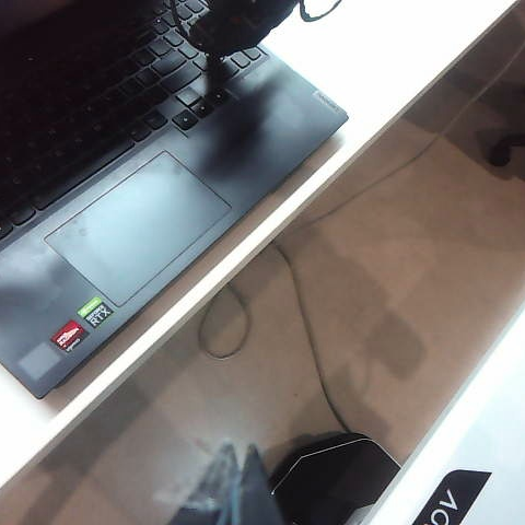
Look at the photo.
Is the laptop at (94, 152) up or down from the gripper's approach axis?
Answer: It's down in the gripper's frame.
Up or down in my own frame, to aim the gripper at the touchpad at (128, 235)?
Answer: Move down.
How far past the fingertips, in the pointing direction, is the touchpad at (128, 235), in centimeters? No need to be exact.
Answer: Around 27 cm forward.
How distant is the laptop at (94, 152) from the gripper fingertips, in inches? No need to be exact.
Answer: 14 in.
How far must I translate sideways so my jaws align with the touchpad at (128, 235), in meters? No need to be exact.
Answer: Looks like 0.11 m to the left.
